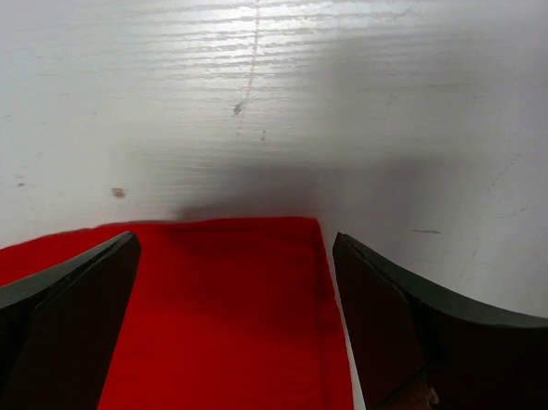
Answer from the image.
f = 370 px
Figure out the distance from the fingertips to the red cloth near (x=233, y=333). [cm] 6.8 cm, roughly.
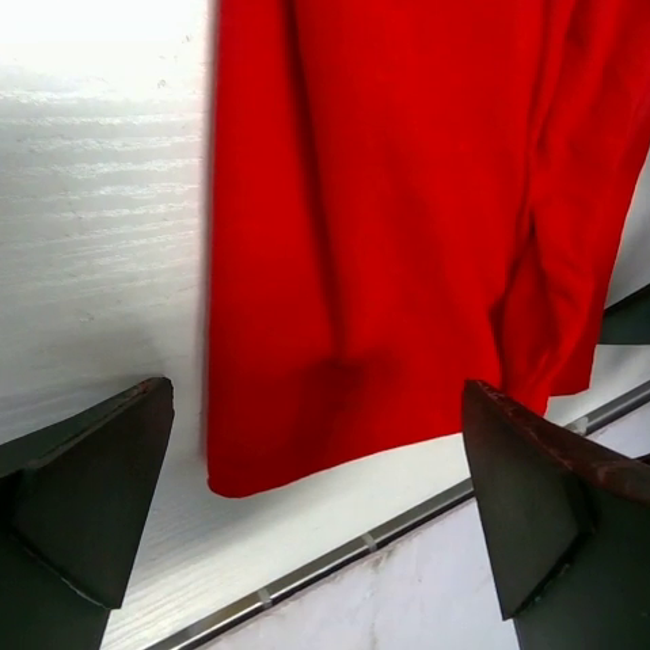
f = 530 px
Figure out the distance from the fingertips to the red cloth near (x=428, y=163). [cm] 7.9 cm, roughly.
